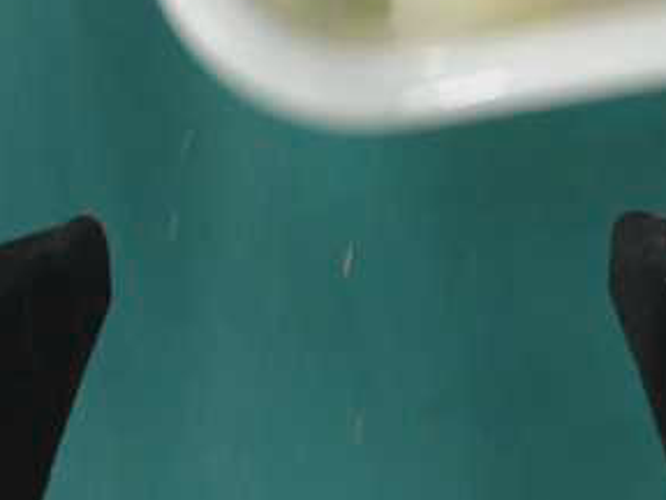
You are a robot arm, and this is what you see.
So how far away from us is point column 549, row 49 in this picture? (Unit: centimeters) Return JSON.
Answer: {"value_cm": 21.7}
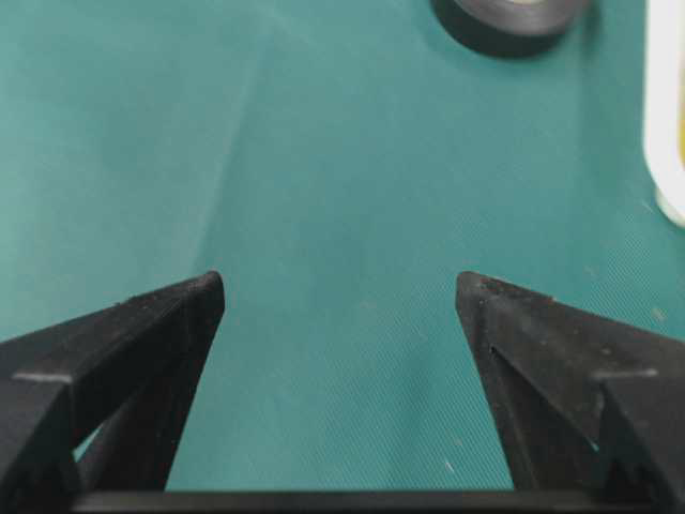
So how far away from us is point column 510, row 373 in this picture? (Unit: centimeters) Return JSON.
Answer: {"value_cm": 13.2}
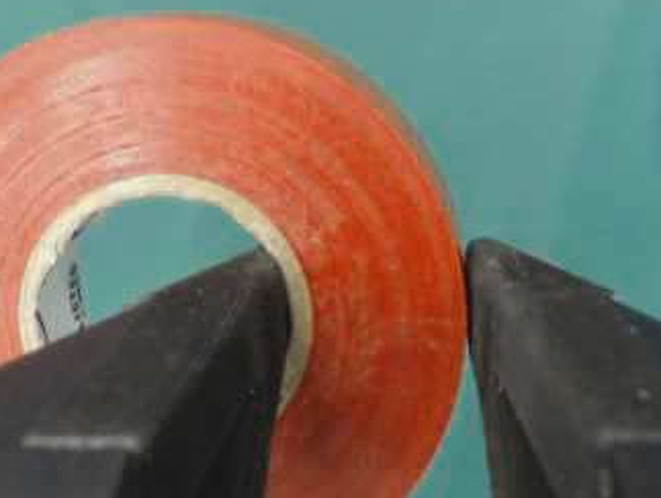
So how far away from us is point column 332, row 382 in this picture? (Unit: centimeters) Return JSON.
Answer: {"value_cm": 15.8}
